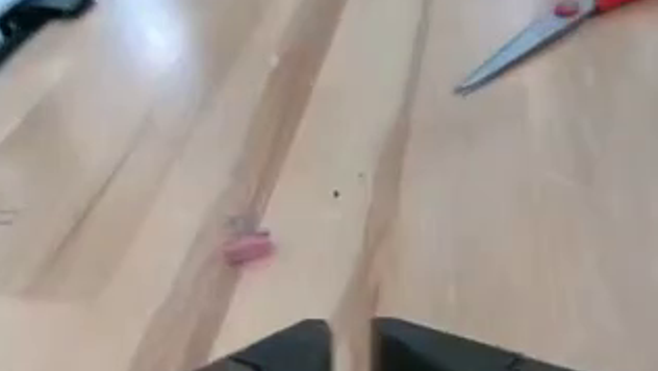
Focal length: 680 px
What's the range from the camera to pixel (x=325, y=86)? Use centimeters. about 31.9 centimeters
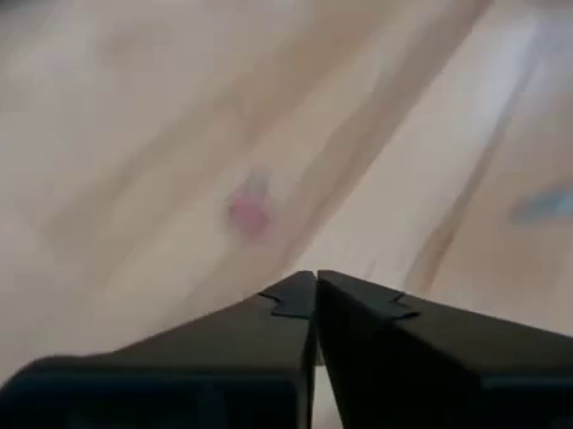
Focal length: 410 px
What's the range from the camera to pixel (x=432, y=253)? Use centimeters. about 16.7 centimeters
